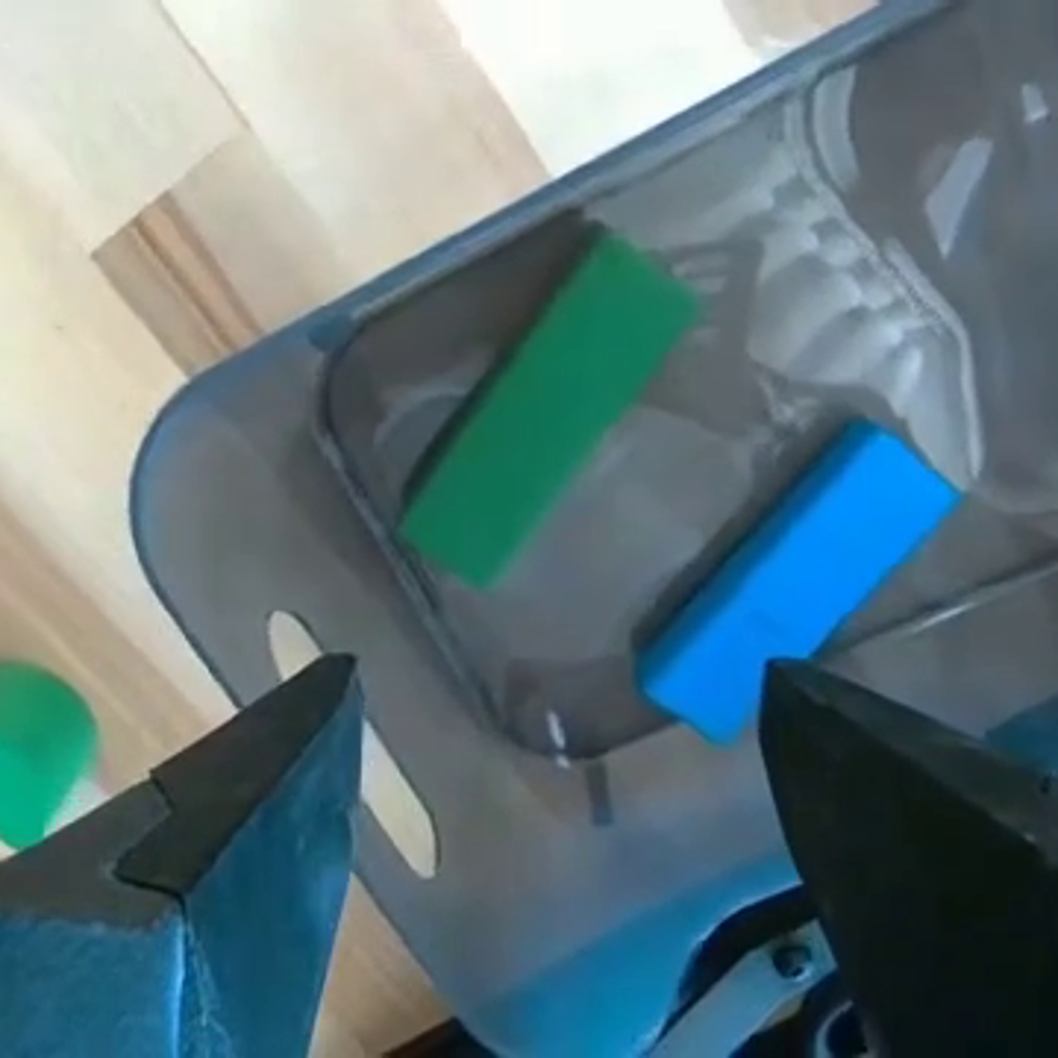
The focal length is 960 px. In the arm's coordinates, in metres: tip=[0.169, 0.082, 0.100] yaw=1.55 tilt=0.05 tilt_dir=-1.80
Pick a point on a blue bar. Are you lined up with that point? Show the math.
Blue bar: pixel (792, 583)
Where the gripper would land: (554, 472)
Offset right in the picture: about 0.050 m
Offset up in the picture: about -0.023 m
Picture right, in the arm's axes = (cos(yaw), sin(yaw)) = (cos(1.55), sin(1.55)) = (0.021, 1.000)
Picture up, in the arm's axes = (-sin(yaw), cos(yaw)) = (-1.000, 0.021)
Move = offset right * picture right + offset up * picture up = 0.050 * (0.021, 1.000) + (-0.023) * (-1.000, 0.021) = (0.024, 0.050) m
New position = tip + move = (0.169, 0.082) + (0.024, 0.050) = (0.193, 0.132) m
Length of the move = sqrt(0.024^2 + 0.050^2) = 0.055 m
Lined up (within 0.02 m)? 0.055 >= 0.02, so no
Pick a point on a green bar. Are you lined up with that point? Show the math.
Green bar: pixel (539, 409)
Where the gripper would land: (554, 472)
Offset right in the picture: about -0.003 m
Offset up in the picture: about 0.014 m
Picture right, in the arm's axes = (cos(yaw), sin(yaw)) = (cos(1.55), sin(1.55)) = (0.021, 1.000)
Picture up, in the arm's axes = (-sin(yaw), cos(yaw)) = (-1.000, 0.021)
Move = offset right * picture right + offset up * picture up = -0.003 * (0.021, 1.000) + 0.014 * (-1.000, 0.021) = (-0.014, -0.003) m
New position = tip + move = (0.169, 0.082) + (-0.014, -0.003) = (0.155, 0.079) m
Length of the move = sqrt((-0.014)^2 + (-0.003)^2) = 0.014 m
Lined up (within 0.02 m)? 0.014 < 0.02, so yes
